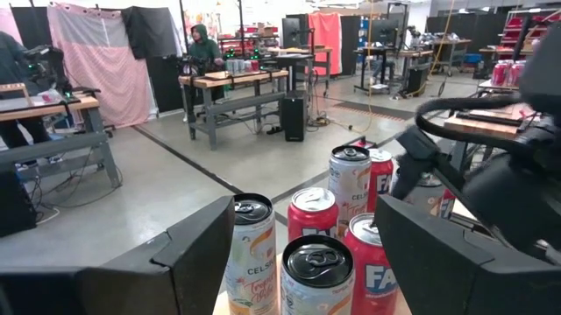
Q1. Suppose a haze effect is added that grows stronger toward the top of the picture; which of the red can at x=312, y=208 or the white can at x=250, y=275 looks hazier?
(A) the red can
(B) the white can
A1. A

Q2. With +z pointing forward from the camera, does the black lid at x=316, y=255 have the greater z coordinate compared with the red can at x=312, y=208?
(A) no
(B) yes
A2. A

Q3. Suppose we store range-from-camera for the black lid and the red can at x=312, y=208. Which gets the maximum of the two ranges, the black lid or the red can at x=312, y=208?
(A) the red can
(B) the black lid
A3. A

